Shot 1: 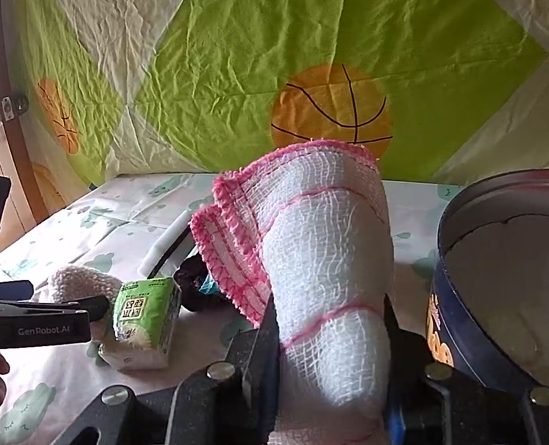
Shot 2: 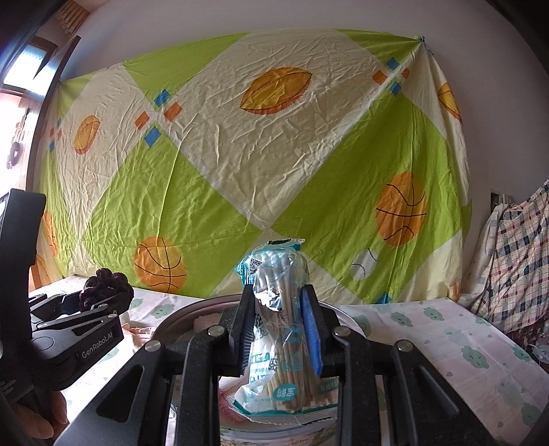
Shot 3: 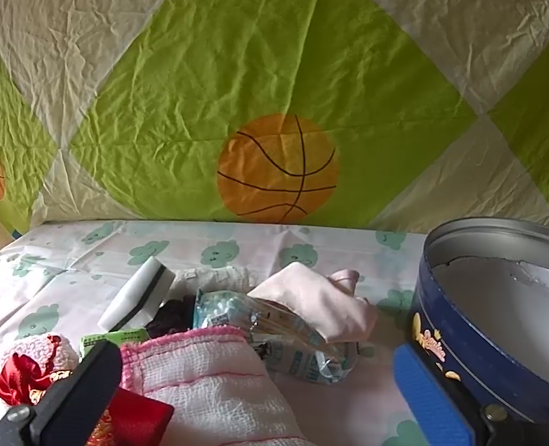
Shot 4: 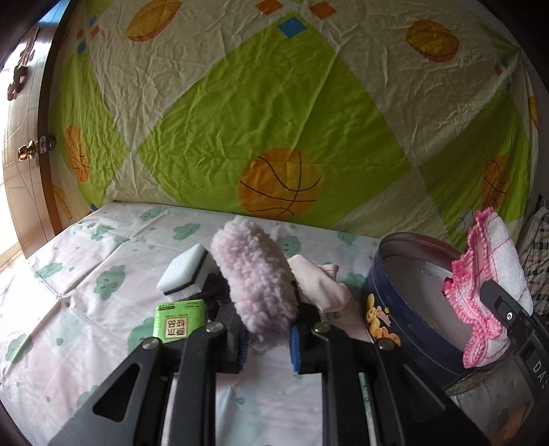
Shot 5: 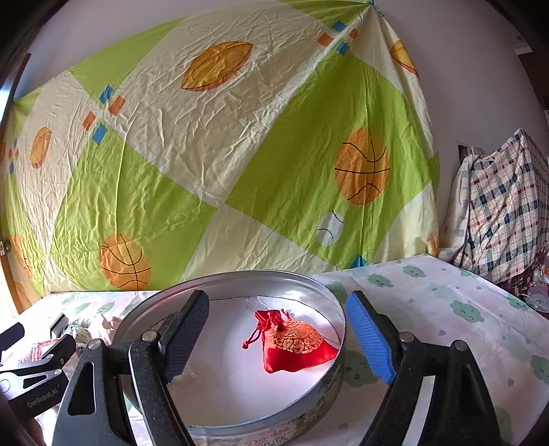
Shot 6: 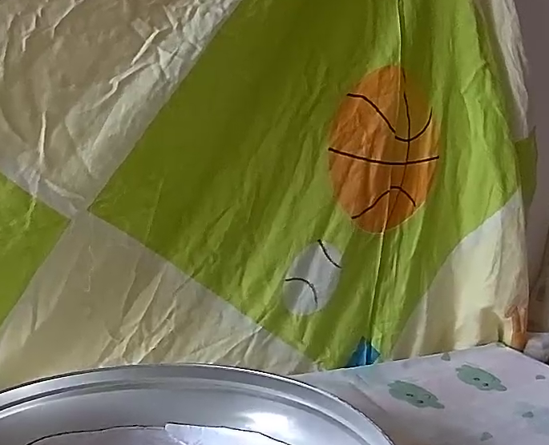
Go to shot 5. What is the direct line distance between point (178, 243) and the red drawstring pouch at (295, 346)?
Taking depth into account, point (178, 243) and the red drawstring pouch at (295, 346) are 31.1 cm apart.
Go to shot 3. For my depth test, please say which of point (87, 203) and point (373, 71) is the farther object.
From the camera's viewpoint, the farther of point (87, 203) and point (373, 71) is point (87, 203).
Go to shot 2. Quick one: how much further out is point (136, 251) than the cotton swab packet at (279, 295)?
Taking the cotton swab packet at (279, 295) as the reference, point (136, 251) is farther away by 30.3 cm.
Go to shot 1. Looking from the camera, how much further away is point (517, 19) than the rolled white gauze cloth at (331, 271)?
Point (517, 19) is farther from the camera than the rolled white gauze cloth at (331, 271) by 13.8 cm.
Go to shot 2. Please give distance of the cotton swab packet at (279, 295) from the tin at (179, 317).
distance from the cotton swab packet at (279, 295) to the tin at (179, 317) is roughly 22.7 cm
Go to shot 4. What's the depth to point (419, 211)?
Looking through the camera, point (419, 211) is about 36.6 cm away.
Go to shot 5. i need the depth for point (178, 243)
Looking through the camera, point (178, 243) is about 38.7 cm away.
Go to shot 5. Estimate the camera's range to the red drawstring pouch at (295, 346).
The z-distance from the camera to the red drawstring pouch at (295, 346) is 18.1 cm.
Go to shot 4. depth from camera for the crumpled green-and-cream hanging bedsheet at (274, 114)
Along the camera's viewing axis, the crumpled green-and-cream hanging bedsheet at (274, 114) is 29.6 cm out.
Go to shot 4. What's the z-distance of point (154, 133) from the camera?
The distance from the camera to point (154, 133) comes out to 32.9 cm.
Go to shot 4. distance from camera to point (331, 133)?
The camera is separated from point (331, 133) by 30.0 cm.
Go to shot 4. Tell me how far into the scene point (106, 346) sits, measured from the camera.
The estimated depth of point (106, 346) from the camera is 14.2 cm.
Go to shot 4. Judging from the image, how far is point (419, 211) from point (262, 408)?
The straight-line distance between point (419, 211) and point (262, 408) is 45.1 cm.
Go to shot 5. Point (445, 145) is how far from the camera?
Point (445, 145) appears at a camera distance of 39.7 cm.
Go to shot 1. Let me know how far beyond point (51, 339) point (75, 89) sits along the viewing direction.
Point (75, 89) is more remote from the camera than point (51, 339) by 36.3 cm.
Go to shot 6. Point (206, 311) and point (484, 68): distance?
The 3D distance between point (206, 311) and point (484, 68) comes to 39.8 cm.
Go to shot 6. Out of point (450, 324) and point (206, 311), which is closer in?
When point (450, 324) and point (206, 311) are compared by distance to the camera, the closer is point (206, 311).
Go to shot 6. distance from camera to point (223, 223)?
The estimated depth of point (223, 223) from the camera is 43.4 cm.
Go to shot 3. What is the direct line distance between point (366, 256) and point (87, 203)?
Point (87, 203) lies at a distance from point (366, 256) of about 41.2 cm.
